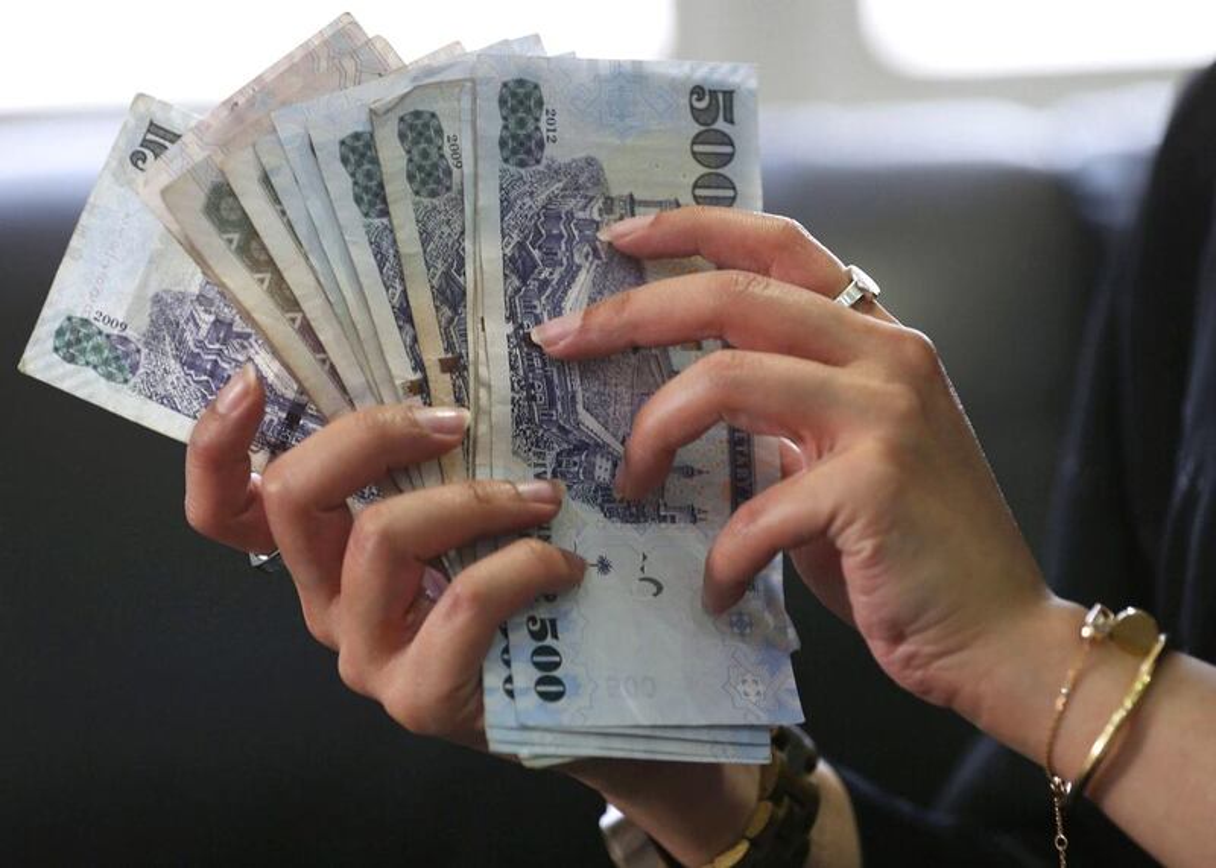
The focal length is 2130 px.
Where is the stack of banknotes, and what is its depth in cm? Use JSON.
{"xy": [441, 313], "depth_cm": 52.6}
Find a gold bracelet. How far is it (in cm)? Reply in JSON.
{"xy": [1117, 719], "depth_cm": 49.2}
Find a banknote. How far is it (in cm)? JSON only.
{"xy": [587, 408], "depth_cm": 52.1}
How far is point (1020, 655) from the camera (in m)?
0.50
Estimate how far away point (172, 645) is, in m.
0.67
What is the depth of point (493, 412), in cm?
51.8
